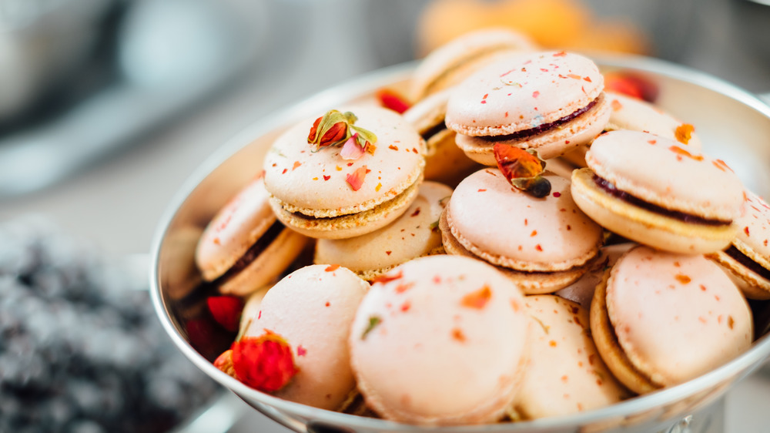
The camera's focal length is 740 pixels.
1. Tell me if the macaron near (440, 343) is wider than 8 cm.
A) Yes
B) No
B
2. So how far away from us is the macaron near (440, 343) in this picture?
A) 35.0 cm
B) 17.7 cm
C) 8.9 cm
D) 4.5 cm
B
